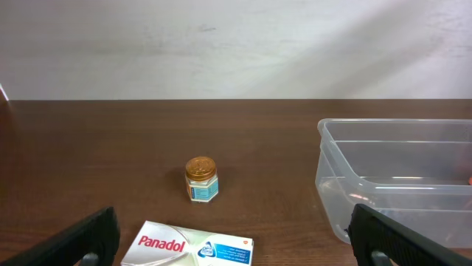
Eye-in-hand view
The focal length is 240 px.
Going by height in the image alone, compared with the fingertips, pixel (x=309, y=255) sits lower.
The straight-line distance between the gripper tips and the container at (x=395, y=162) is 34.5 cm.
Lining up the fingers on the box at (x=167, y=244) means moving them 6.8 cm to the left and 13.3 cm down.
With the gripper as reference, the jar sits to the left.
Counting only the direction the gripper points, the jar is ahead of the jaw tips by 18.9 cm.
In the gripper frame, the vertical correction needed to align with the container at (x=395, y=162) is 11.9 cm down.
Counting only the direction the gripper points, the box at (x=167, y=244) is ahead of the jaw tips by 9.4 cm.
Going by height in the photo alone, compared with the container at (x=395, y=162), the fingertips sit lower.
